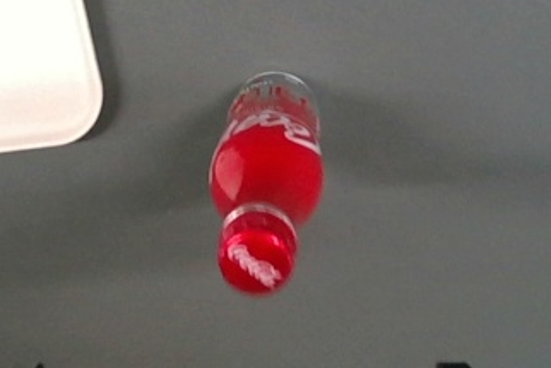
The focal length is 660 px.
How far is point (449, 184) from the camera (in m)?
0.413
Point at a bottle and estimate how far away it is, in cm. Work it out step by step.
Pixel: (264, 166)
Edge pixels: (211, 183), (322, 183)
Span in the image = 322 - 211 = 111 px
Real span: about 5.0 cm
Distance from the camera = focal length * real span / span in the image = 660 * 5.0 / 111 = 29.7 cm
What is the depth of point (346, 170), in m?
0.411
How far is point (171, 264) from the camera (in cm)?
43.5
